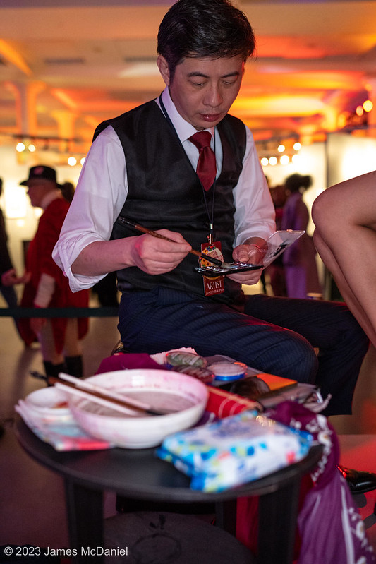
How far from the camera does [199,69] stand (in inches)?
53.3

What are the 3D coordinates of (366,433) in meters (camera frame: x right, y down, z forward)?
(0.76, 0.64, 2.21)

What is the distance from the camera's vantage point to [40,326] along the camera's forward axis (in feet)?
10.2

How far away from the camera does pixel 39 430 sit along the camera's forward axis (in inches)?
30.3

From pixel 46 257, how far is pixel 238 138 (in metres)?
1.77

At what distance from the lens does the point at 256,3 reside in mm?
4695

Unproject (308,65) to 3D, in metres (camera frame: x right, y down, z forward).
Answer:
(1.70, -3.05, 7.30)

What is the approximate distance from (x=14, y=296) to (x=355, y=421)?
3060 millimetres

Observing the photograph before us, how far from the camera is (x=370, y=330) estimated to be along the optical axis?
138 cm

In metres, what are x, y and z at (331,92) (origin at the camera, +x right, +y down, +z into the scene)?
(2.52, -3.34, 9.11)

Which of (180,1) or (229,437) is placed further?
(180,1)

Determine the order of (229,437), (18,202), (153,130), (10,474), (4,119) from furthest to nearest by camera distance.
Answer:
1. (4,119)
2. (18,202)
3. (10,474)
4. (153,130)
5. (229,437)

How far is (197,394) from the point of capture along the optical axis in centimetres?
82

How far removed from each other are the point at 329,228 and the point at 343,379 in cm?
51

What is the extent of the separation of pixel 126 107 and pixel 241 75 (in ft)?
31.5

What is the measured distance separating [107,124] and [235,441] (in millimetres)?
1140

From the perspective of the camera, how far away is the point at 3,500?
169cm

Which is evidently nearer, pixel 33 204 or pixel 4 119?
pixel 33 204

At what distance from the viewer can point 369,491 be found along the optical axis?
5.35ft

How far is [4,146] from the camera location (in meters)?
7.43

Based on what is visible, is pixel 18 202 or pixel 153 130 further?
pixel 18 202

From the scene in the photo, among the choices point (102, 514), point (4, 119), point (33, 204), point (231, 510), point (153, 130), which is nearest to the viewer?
point (102, 514)

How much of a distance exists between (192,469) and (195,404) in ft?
0.53
